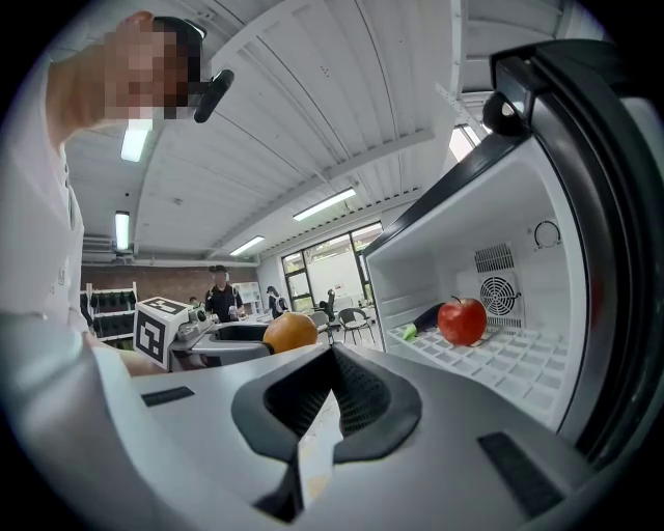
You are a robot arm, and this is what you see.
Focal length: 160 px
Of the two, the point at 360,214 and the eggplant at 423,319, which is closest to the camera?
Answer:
The eggplant at 423,319.
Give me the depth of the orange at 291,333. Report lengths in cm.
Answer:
17.6 cm.
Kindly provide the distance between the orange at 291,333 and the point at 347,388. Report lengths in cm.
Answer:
11.1 cm.
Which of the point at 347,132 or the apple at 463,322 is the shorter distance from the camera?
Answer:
The apple at 463,322.
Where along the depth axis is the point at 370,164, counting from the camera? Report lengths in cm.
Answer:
200.4 cm.
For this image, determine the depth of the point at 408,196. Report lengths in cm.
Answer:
329.0 cm.
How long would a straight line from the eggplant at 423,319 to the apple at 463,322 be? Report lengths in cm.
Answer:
12.2 cm.
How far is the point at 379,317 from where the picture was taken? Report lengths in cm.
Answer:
38.2 cm.
